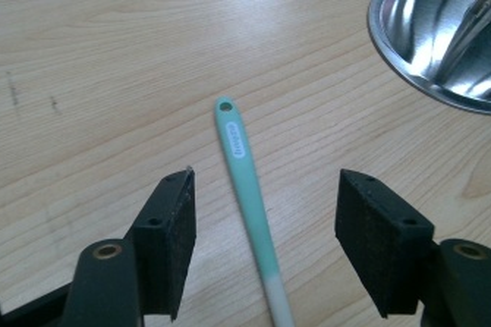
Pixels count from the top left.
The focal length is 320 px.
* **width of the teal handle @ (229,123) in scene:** 0.013 metres
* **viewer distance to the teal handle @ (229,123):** 0.185 metres
